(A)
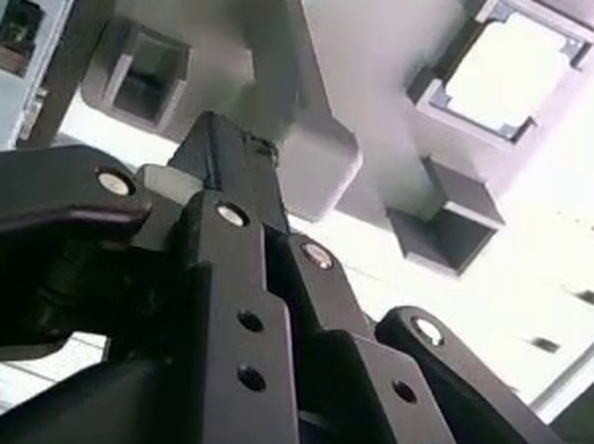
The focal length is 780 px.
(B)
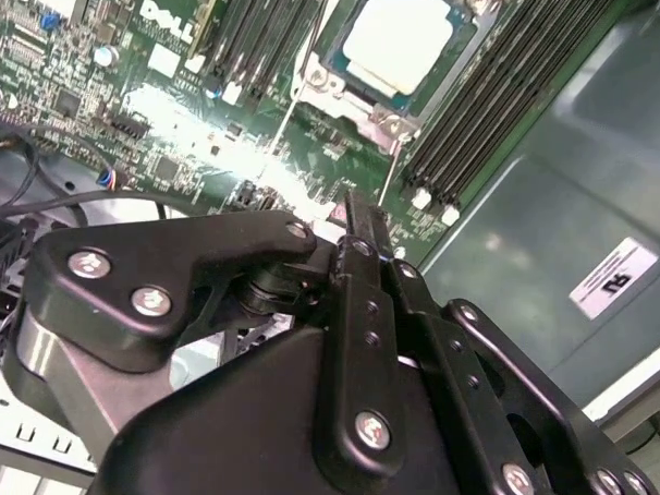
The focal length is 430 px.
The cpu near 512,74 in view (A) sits 37 cm from the camera.
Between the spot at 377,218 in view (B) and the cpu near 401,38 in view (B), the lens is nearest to the spot at 377,218 in view (B).
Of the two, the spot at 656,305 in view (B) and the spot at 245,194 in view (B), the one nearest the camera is the spot at 656,305 in view (B).
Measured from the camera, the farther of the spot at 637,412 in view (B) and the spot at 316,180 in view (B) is the spot at 316,180 in view (B).
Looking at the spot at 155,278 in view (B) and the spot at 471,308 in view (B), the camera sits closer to the spot at 155,278 in view (B).
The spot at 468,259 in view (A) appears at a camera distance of 39 cm.
